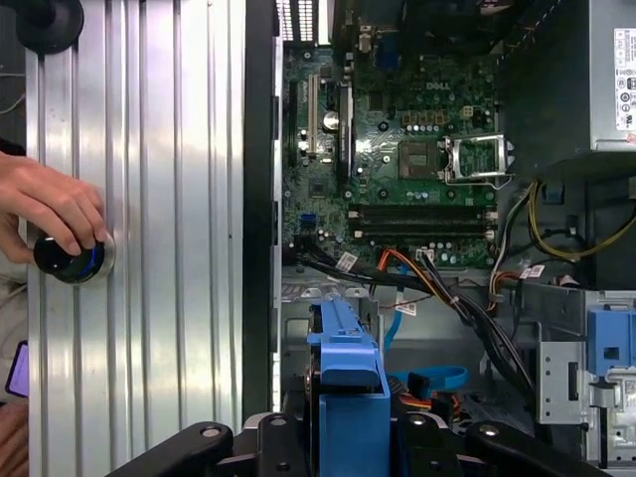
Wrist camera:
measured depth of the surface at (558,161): 33 cm
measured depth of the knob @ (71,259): 40 cm
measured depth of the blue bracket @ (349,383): 12 cm
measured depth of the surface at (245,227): 28 cm
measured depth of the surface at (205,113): 46 cm
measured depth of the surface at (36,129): 45 cm
